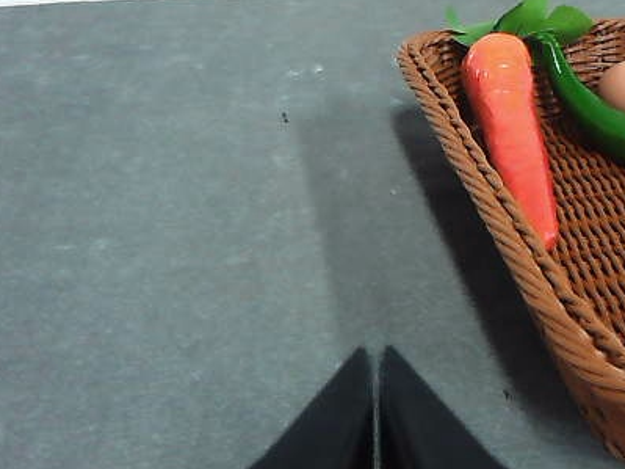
What's the camera's distance to the surface at 589,126, in inches? 15.2
How far away from the viewer does the surface at 569,138 sit, in inches? 16.0
Please report the distance between the lens and the surface at 118,438. Give it in inches. 10.7
